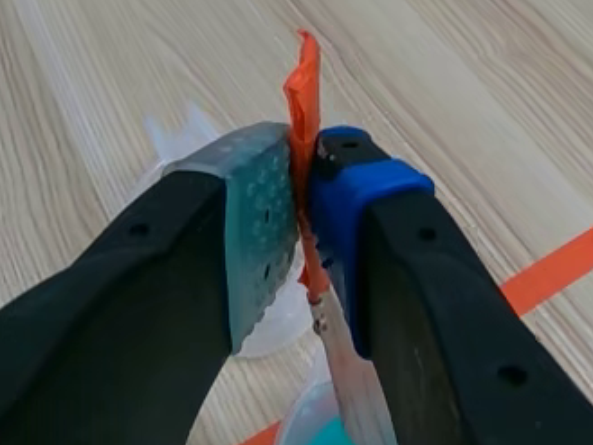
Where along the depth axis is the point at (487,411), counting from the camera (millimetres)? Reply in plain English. The camera is separated from the point at (487,411) by 62 millimetres.
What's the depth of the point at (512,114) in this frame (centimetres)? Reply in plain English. The point at (512,114) lies at roughly 44.6 centimetres from the camera.
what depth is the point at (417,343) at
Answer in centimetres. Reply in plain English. Measured from the camera, the point at (417,343) is 8.0 centimetres away.
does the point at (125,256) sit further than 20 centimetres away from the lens No.
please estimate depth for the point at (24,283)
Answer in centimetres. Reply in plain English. Along the camera's viewing axis, the point at (24,283) is 42.7 centimetres out.
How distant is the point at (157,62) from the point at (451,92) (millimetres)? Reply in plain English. Measured in 3D, the distance from the point at (451,92) to the point at (157,62) is 206 millimetres.
